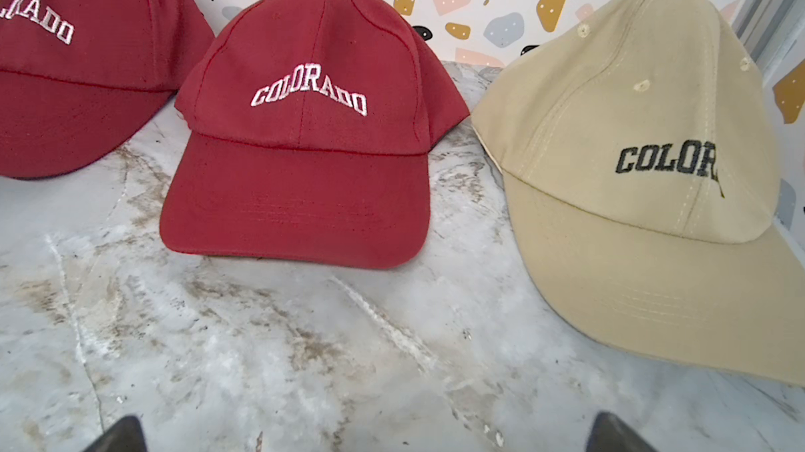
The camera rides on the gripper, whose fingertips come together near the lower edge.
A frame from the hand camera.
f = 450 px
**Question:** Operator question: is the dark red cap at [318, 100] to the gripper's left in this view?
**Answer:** yep

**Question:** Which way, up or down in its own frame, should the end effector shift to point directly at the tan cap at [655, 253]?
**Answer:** down

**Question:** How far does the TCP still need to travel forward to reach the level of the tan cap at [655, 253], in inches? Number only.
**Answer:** 5.7

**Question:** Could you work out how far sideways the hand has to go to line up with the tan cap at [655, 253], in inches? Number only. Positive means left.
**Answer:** -6.2

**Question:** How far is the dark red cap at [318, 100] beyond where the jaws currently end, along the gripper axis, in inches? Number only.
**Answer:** 8.3

